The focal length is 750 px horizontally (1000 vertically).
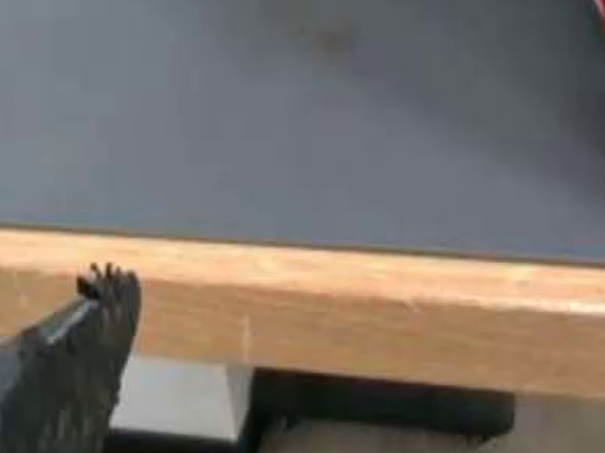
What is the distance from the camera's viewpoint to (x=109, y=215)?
0.247 m

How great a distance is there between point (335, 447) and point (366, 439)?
5.2cm

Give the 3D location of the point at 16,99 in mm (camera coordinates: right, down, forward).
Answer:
(-113, -38, 315)

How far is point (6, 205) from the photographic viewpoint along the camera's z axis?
25.9cm

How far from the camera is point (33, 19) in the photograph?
37.8cm

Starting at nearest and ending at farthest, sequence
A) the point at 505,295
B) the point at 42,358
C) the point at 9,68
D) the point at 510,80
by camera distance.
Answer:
the point at 42,358 < the point at 505,295 < the point at 510,80 < the point at 9,68

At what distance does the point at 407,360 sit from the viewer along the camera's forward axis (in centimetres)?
21.6

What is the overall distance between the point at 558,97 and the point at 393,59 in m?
0.069

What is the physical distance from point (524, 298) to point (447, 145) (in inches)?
2.59

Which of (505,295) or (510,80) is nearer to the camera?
(505,295)

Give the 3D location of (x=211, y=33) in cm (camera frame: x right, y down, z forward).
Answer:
(-3.9, -6.4, 34.2)

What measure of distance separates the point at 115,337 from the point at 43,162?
16.9 cm

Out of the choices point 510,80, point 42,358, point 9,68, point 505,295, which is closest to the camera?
point 42,358

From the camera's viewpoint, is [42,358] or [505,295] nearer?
[42,358]

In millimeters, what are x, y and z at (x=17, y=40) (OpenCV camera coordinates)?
(-128, -63, 360)

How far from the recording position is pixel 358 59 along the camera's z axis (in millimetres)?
309

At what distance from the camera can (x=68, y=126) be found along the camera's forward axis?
11.54 inches

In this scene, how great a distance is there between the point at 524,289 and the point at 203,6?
0.711ft

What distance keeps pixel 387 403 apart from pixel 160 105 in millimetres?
988

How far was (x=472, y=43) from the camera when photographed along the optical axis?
0.308 m

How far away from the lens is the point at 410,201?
23.3 cm

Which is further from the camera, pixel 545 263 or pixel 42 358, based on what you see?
pixel 545 263

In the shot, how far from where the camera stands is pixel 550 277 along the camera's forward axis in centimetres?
20.4
